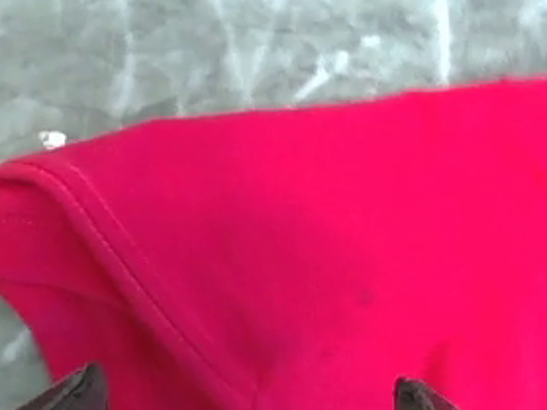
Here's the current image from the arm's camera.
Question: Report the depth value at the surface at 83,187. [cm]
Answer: Estimated at 22.8 cm.

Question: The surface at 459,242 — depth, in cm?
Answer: I'd say 27.5 cm.

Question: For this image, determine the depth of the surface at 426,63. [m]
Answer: Looks like 0.294 m.

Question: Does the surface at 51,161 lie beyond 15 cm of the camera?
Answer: Yes.

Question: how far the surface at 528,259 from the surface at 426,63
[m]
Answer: Estimated: 0.082 m.

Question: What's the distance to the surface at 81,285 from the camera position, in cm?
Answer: Looks like 22.9 cm.

